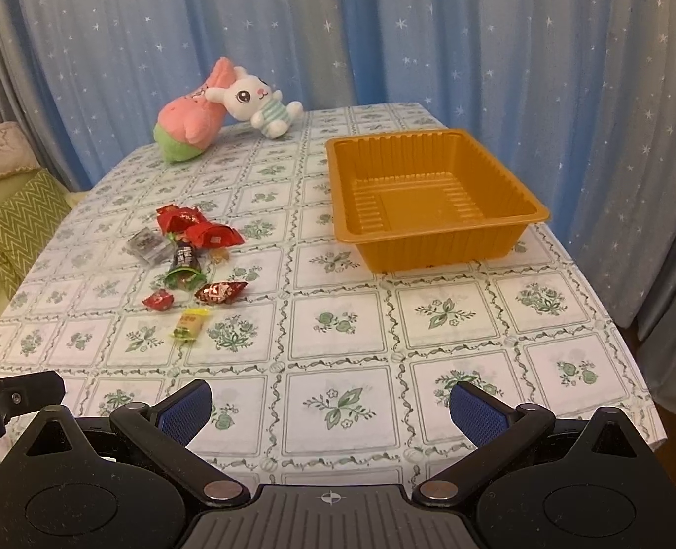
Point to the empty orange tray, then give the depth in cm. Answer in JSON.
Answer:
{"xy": [431, 238], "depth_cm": 32.9}

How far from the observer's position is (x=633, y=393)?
0.735 ft

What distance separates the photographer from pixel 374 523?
48 millimetres

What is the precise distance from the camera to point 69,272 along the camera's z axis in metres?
0.458

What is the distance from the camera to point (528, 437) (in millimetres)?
70

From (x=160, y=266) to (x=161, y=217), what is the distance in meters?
0.088

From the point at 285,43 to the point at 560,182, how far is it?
2.774 feet

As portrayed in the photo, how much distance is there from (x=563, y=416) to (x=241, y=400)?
0.254 m

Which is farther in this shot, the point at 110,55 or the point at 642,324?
the point at 642,324

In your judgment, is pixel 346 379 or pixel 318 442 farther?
pixel 346 379

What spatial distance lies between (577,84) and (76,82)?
1.645 meters

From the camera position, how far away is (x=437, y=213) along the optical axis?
1.475 feet

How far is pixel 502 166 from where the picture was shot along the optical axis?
15.72 inches

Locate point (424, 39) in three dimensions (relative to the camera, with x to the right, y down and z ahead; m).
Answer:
(0.218, -0.593, 0.773)

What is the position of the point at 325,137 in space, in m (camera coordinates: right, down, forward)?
(-0.024, -0.270, 0.692)

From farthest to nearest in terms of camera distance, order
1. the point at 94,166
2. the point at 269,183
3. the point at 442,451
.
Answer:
1. the point at 94,166
2. the point at 269,183
3. the point at 442,451

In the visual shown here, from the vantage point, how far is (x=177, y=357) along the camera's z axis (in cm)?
31.8

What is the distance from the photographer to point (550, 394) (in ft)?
0.801
